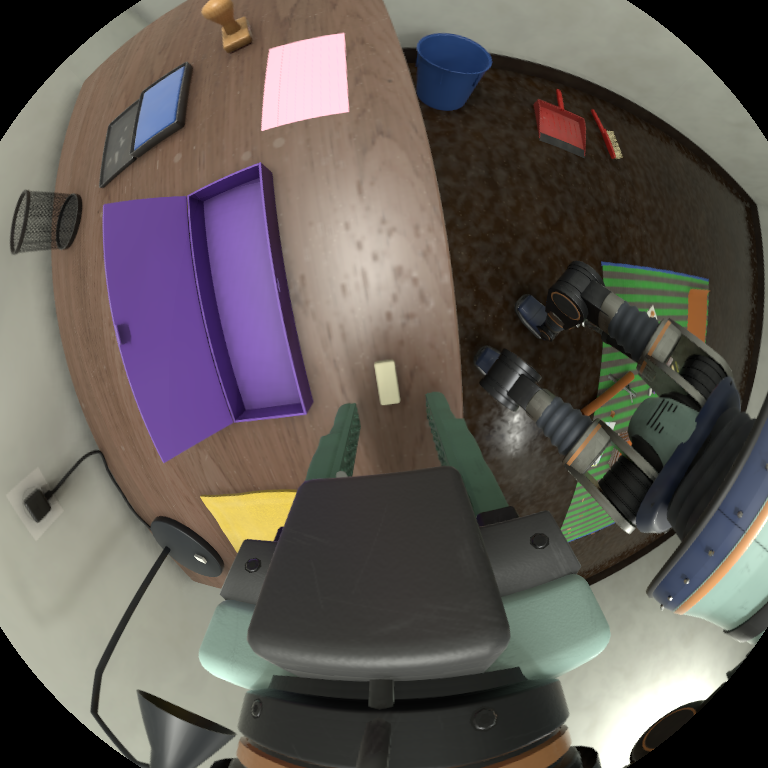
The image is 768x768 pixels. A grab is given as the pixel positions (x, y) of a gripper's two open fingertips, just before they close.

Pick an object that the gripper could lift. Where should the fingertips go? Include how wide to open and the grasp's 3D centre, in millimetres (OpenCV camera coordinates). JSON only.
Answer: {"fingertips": [[363, 383], [411, 378]], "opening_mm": 39, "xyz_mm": [3, -2, 220]}

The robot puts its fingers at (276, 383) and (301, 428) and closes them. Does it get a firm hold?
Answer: Yes

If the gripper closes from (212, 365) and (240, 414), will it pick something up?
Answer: No

